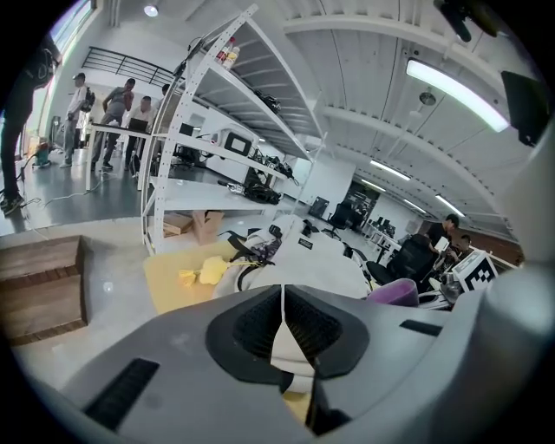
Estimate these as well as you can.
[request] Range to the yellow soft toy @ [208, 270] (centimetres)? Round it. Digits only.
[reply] 25
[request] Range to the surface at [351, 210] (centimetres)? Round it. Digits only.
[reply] 361
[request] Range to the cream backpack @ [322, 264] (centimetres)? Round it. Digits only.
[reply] 33
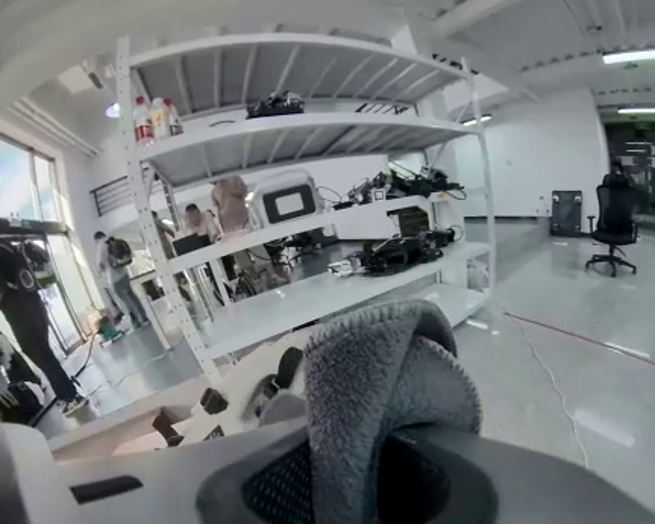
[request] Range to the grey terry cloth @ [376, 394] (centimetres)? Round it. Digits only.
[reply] 6
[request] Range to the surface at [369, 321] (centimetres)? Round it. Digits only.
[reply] 7
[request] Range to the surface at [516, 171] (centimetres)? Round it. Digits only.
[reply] 372
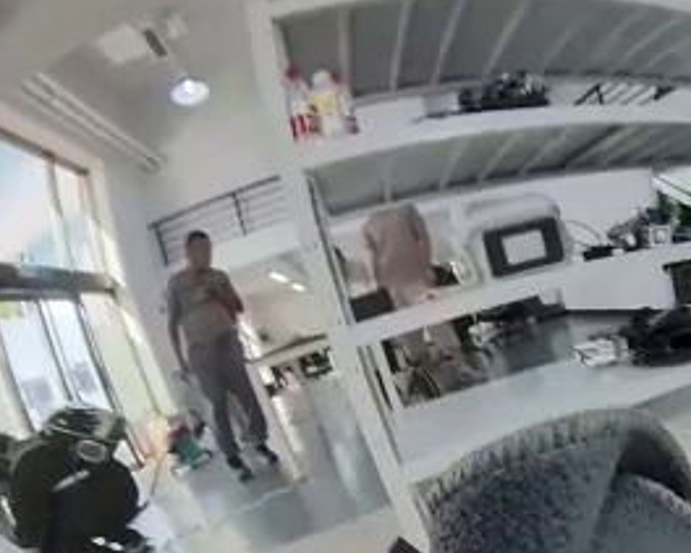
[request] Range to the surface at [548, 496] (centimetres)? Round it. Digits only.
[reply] 5
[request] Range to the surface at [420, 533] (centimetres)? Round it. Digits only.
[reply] 89
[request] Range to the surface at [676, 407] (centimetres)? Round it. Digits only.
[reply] 145
